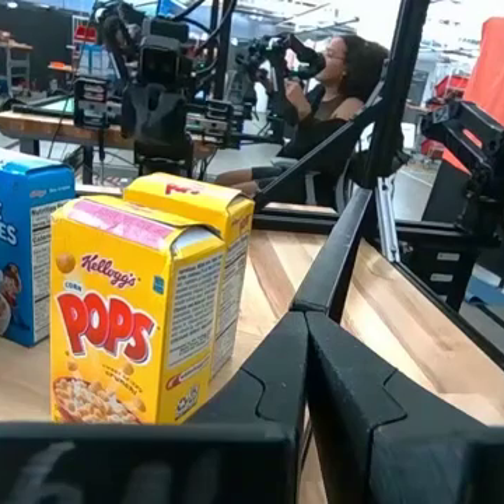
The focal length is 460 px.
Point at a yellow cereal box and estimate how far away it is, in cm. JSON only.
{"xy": [139, 256], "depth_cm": 19.6}
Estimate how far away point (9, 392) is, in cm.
27.0
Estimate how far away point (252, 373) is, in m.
0.073
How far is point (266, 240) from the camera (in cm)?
71.9
